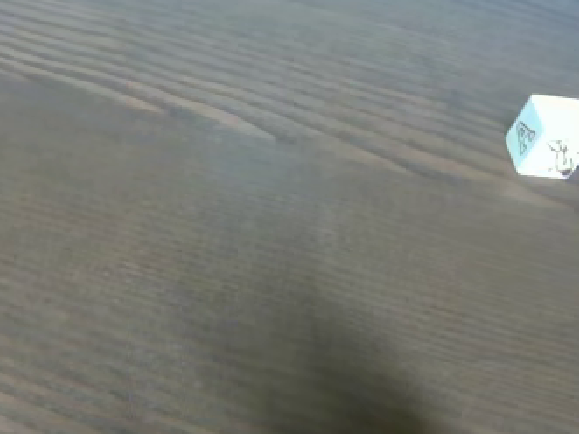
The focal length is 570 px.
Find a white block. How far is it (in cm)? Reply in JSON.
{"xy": [555, 133], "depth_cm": 28.5}
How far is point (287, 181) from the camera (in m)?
0.282
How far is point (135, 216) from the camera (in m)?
0.258
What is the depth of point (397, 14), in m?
0.385
